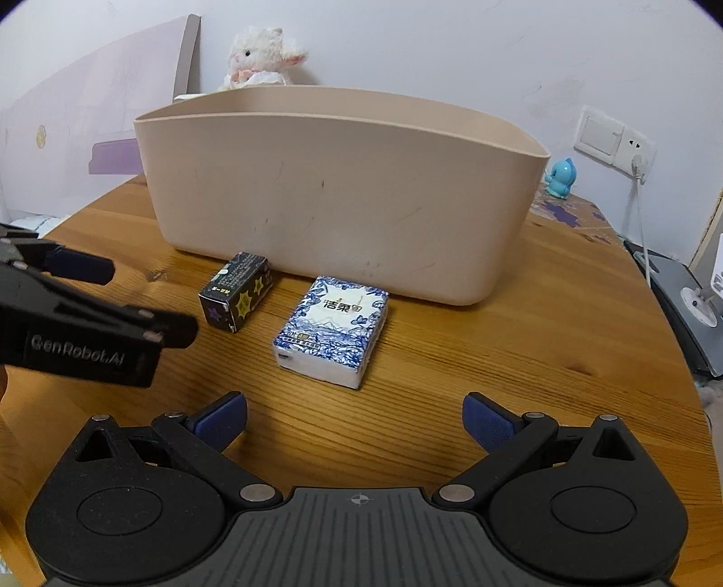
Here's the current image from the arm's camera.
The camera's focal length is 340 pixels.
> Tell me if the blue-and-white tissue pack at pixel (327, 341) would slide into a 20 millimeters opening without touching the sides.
No.
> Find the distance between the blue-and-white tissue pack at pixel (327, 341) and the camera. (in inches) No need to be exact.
7 inches.
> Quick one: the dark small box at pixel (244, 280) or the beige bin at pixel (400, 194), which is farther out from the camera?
The dark small box.
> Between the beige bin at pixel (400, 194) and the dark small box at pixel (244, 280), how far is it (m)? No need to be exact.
0.11 meters.
